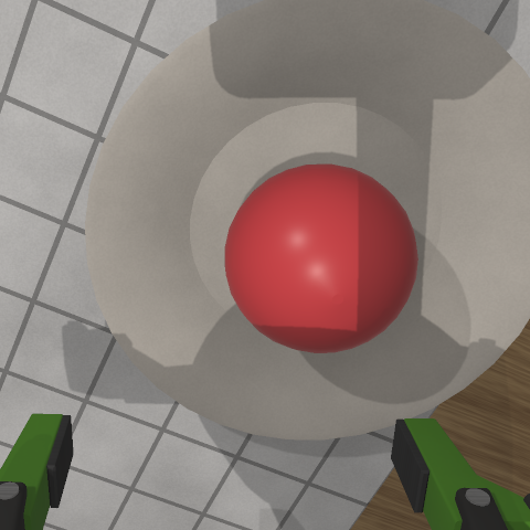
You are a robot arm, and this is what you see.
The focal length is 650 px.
Determine how far the end effector tips are from the plate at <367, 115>.
(A) 7cm
(B) 11cm
(B)
Let me know the depth of the ball.
(A) 54cm
(B) 30cm
(C) 17cm
(C)
For a student exercise: find the displacement, in the gripper frame, from the fingertips to the spot at <30, 13>.
(A) 6cm to the left, 10cm up and 8cm forward
(B) 6cm to the left, 10cm down and 8cm forward
(C) 6cm to the right, 10cm down and 8cm forward
(D) 6cm to the right, 10cm up and 8cm forward
(A)
How far ahead along the tool axis is the spot at <214, 92> from the TCP?
(A) 3cm
(B) 7cm
(B)
Align with the ball: left or right?
(A) right
(B) left
(A)
